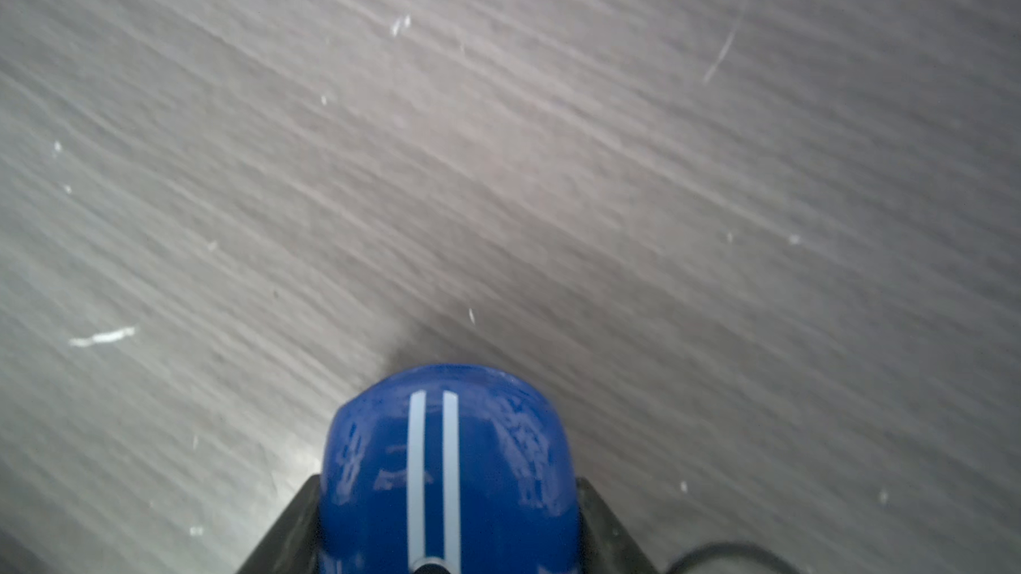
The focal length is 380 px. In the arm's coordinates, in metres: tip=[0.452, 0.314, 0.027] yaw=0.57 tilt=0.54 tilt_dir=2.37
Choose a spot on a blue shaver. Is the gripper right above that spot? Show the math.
Blue shaver: at (446, 496)
Going straight down, the gripper lands at: (468, 496)
Gap right in the image ≈ 0.000 m
Gap up in the image ≈ 0.012 m
Image right, in the arm's axes = (cos(yaw), sin(yaw)) = (cos(0.57), sin(0.57)) = (0.842, 0.540)
Image up, in the arm's axes = (-sin(yaw), cos(yaw)) = (-0.540, 0.842)
Move = gap right * image right + gap up * image up = 0.000 * (0.842, 0.540) + 0.012 * (-0.540, 0.842) = (-0.006, 0.010) m
Target = tip + move = (0.452, 0.314) + (-0.006, 0.010) = (0.446, 0.324) m
Length of the move = sqrt((-0.006)^2 + 0.010^2) = 0.012 m
Lined up (within 0.02 m)? 0.012 < 0.02, so yes
